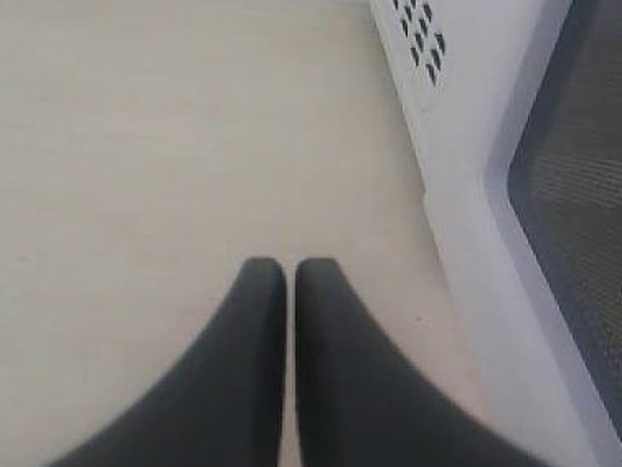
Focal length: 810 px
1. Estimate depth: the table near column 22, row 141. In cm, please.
~45.4 cm
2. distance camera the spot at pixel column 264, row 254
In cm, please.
~41.3 cm
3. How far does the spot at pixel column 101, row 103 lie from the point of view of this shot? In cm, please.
~49.8 cm
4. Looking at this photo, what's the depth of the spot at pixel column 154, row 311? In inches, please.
~14.7 in
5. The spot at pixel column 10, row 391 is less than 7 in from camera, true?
no
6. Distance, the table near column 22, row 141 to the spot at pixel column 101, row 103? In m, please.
~0.062 m
